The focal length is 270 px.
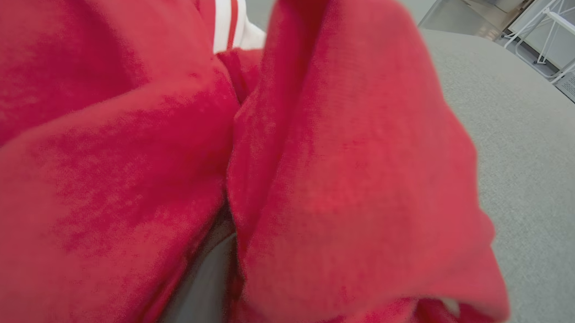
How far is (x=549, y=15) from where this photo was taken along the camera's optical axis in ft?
6.760

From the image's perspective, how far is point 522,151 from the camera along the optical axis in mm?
274

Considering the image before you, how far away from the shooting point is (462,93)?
31.0 cm

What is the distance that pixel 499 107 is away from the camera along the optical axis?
32.6cm

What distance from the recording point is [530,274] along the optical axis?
0.570 ft

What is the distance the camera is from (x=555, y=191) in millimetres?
248

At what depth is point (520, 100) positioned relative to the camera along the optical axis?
368 millimetres

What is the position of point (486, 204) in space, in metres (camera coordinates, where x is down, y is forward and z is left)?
(0.030, 0.199, -0.140)

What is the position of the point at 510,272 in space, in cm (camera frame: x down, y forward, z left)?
(6.7, 16.8, -13.5)

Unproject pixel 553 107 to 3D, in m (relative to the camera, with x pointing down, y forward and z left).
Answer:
(-0.079, 0.407, -0.387)

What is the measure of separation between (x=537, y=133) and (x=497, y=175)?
0.492ft

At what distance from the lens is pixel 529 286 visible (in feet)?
0.549

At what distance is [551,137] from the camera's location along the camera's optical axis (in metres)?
0.326

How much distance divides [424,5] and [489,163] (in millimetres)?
764

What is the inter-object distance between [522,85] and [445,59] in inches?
6.23

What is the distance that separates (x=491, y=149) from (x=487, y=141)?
0.036ft
